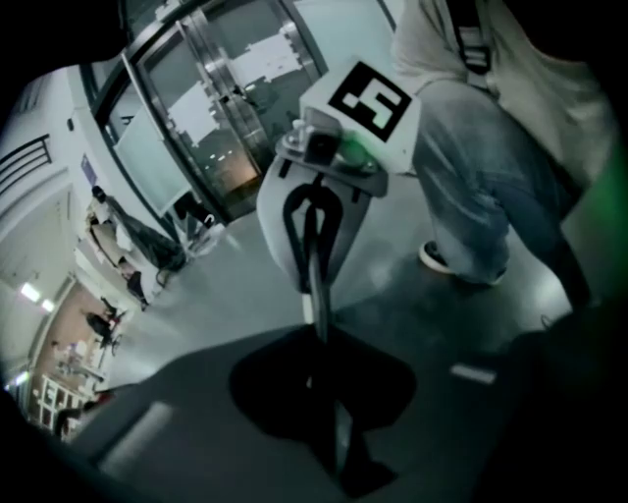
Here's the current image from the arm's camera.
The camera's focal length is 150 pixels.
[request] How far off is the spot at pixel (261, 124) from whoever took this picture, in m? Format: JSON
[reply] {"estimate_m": 1.012}
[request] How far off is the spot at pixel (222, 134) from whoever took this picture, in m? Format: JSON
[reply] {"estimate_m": 1.058}
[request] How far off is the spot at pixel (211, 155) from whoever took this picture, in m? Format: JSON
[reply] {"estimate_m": 1.182}
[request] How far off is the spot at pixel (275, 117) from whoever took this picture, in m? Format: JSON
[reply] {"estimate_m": 0.971}
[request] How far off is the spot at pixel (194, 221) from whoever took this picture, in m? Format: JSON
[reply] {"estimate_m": 1.461}
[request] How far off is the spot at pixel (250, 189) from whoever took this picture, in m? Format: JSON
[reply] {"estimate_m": 1.503}
